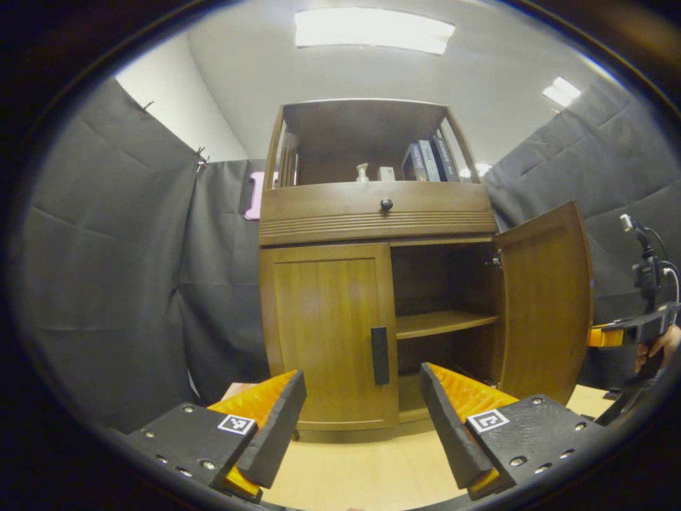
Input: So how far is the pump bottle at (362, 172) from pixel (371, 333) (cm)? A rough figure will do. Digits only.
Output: 66
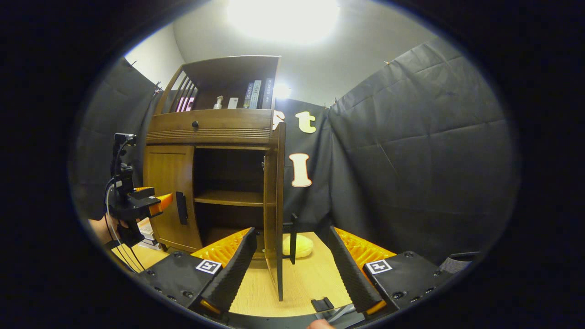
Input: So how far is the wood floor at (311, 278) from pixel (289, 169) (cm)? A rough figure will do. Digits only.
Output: 99
